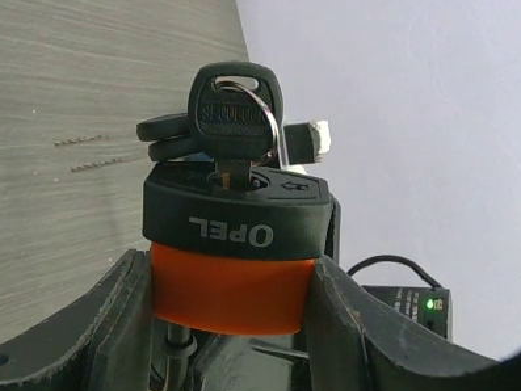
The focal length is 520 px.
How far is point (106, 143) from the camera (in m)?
0.523
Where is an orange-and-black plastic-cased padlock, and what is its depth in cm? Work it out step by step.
Location: (234, 253)
Edge pixels: (153, 242), (318, 257)
Size in pixels = √((318 − 153)² + (257 − 242)²) = 166 px
Actual size ≈ 4.2 cm
Depth = focal length × actual size / size in pixels = 520 × 4.2 / 166 = 13.2 cm
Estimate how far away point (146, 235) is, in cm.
13.2
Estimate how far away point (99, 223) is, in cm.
49.2
